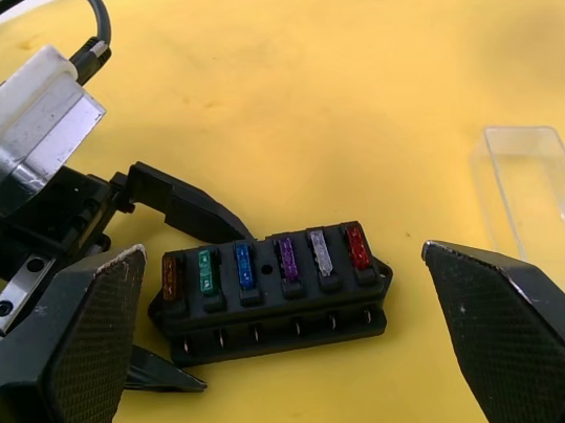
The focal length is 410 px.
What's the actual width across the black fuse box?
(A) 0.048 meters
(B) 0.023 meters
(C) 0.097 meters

A

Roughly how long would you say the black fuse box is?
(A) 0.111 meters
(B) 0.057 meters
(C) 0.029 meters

A

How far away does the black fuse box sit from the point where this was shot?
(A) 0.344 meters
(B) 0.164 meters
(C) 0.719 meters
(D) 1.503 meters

B

